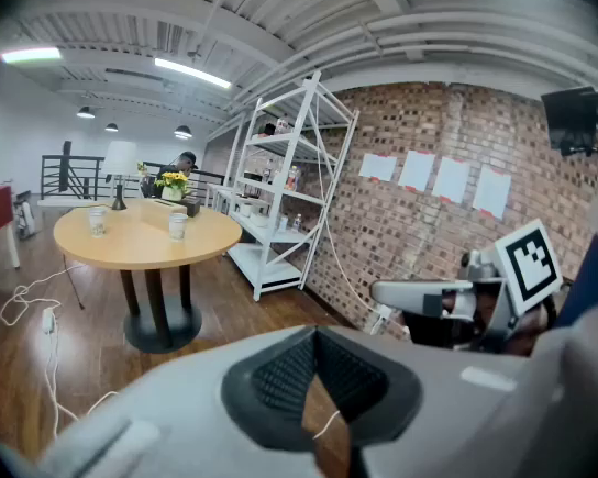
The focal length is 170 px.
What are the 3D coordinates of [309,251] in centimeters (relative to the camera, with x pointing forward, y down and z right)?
(167.4, 12.3, 10.6)

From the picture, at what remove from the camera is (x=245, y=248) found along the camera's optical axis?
199.2 cm

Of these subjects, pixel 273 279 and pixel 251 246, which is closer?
pixel 273 279

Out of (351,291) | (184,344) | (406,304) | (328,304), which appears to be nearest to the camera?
(406,304)

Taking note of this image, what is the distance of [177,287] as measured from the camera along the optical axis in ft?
4.061

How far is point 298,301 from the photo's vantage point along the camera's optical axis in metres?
1.566

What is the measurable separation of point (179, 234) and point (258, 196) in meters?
2.096

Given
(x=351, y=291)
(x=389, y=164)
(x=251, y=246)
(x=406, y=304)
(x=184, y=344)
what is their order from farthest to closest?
(x=251, y=246) > (x=351, y=291) > (x=389, y=164) > (x=184, y=344) > (x=406, y=304)

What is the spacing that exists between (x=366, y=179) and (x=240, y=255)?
1.486m

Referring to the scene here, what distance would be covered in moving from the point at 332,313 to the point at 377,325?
451mm

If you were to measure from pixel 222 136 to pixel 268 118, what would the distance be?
285.6cm

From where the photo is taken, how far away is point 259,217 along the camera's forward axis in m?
1.560

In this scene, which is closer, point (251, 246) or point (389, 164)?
point (389, 164)

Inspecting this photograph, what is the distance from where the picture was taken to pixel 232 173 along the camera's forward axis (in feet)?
11.534

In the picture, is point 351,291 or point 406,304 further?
point 351,291

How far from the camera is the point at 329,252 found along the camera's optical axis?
1.556 metres

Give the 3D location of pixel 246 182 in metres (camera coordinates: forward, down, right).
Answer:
(1.568, -0.555, -0.515)

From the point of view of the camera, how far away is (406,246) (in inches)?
41.37

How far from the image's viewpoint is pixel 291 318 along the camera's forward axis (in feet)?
4.336

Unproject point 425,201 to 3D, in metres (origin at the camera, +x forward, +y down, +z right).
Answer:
(0.958, -0.269, 0.870)

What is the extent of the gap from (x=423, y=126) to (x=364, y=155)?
53.8cm

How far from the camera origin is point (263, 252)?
51.20 inches

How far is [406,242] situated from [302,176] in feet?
4.338
